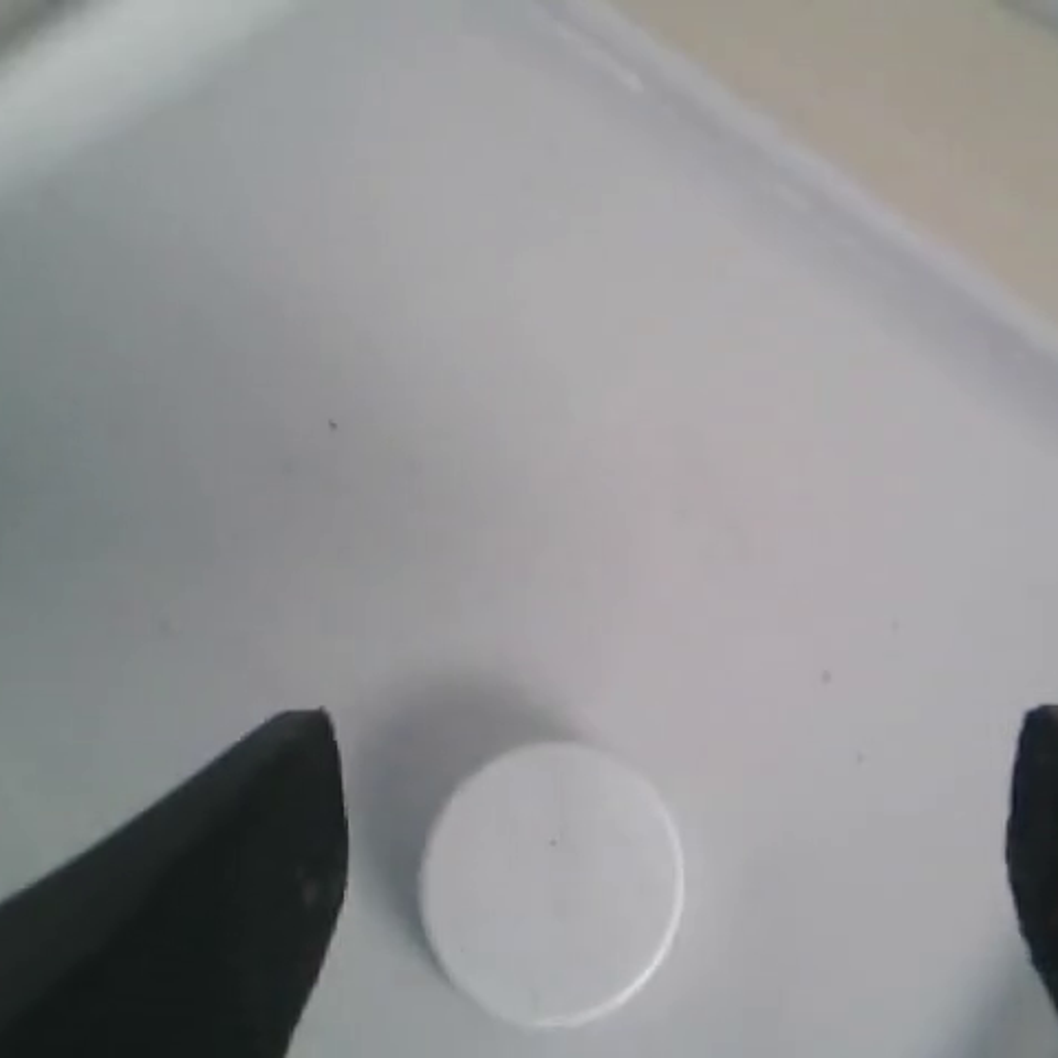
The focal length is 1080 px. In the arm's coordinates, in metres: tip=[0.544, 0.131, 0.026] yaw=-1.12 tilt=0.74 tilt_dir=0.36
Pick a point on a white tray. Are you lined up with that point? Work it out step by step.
White tray: at (631, 331)
Spot straight below the gripper: (630, 838)
Offset right in the image ≈ -0.002 m
Offset up in the image ≈ 0.106 m
Image right, in the arm's axes = (cos(yaw), sin(yaw)) = (cos(-1.12), sin(-1.12)) = (0.436, -0.900)
Image up, in the arm's axes = (-sin(yaw), cos(yaw)) = (0.900, 0.436)
Move = offset right × image right + offset up × image up = -0.002 × (0.436, -0.900) + 0.106 × (0.900, 0.436) = (0.095, 0.048) m
Target = tip + move = (0.544, 0.131) + (0.095, 0.048) = (0.639, 0.179) m
Distance to move = √(0.095² + 0.048²) = 0.106 m
Lined up (within 0.02 m)? 0.106 ≥ 0.02, so no
